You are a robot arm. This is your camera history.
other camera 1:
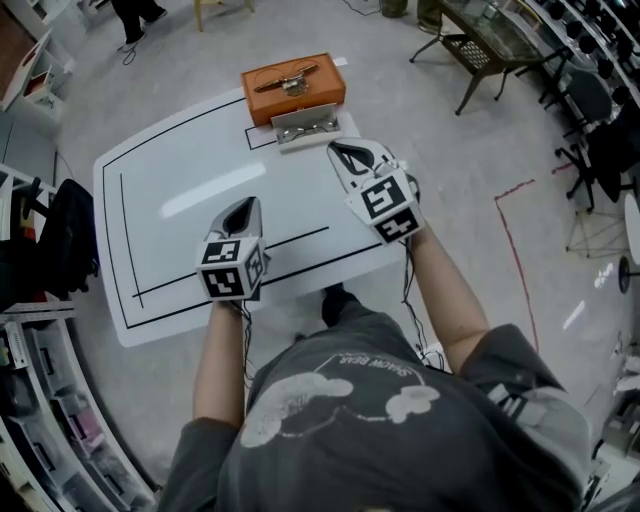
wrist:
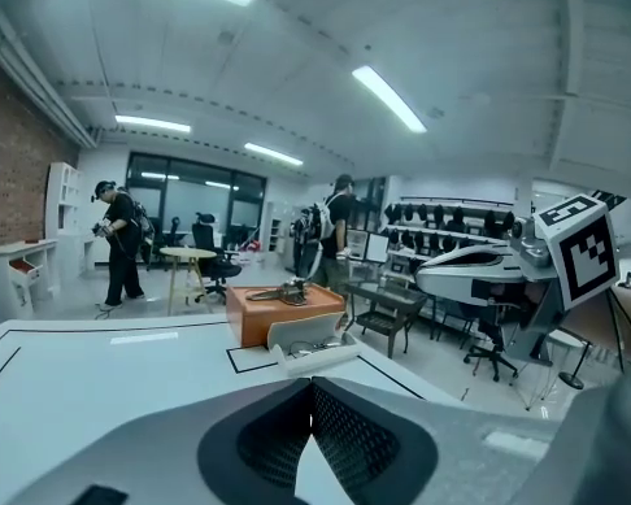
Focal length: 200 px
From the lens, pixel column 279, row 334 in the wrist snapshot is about 32.5 centimeters away.
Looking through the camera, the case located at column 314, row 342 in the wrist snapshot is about 36.6 centimeters away.
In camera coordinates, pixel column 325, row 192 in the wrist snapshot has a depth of 545.5 centimeters.
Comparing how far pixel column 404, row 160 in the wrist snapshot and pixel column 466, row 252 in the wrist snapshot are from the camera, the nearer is pixel column 466, row 252 in the wrist snapshot.
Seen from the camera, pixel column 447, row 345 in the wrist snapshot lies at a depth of 198.2 centimeters.
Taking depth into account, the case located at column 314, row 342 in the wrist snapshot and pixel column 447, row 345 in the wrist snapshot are 248.1 centimeters apart.
